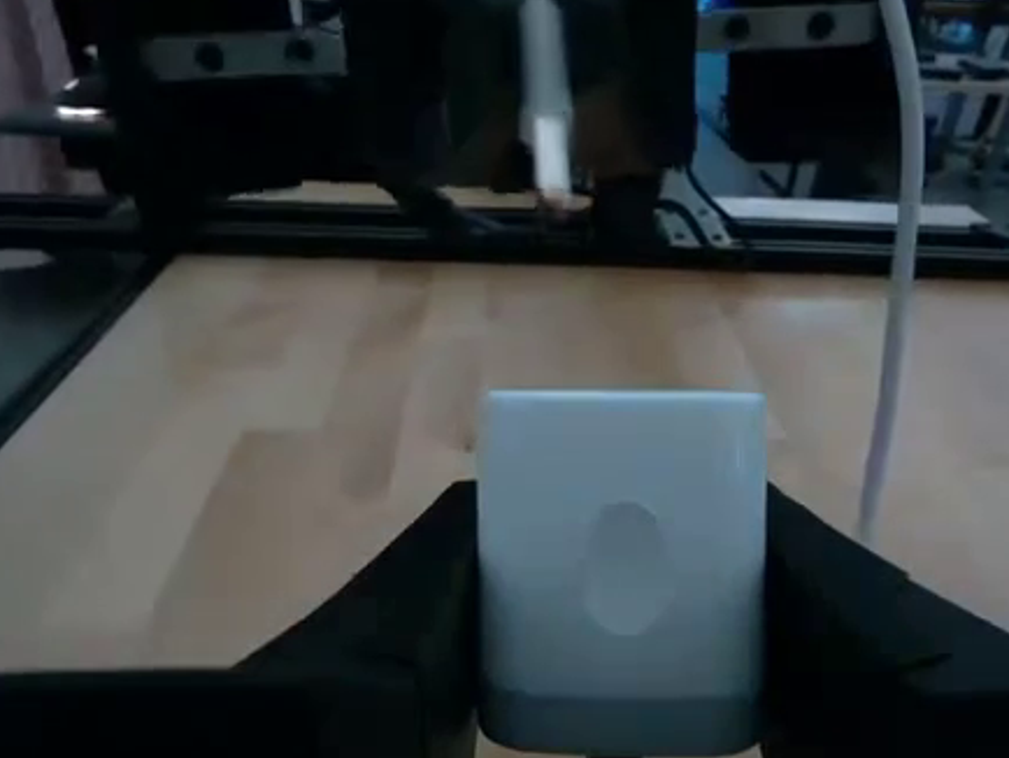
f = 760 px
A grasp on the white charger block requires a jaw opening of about 0.031 meters.
